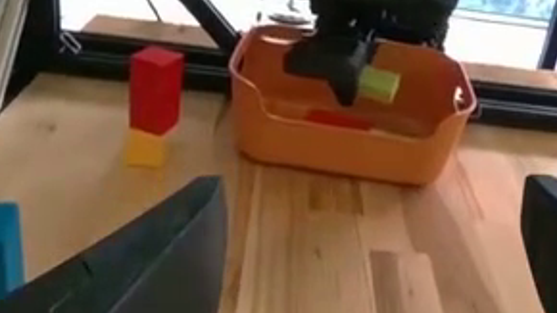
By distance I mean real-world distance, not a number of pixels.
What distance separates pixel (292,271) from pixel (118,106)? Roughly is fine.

Around 10 inches

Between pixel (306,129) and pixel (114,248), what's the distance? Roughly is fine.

Around 17 inches

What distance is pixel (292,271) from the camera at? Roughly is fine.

Around 17 inches

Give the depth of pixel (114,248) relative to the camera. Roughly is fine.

Around 3 inches

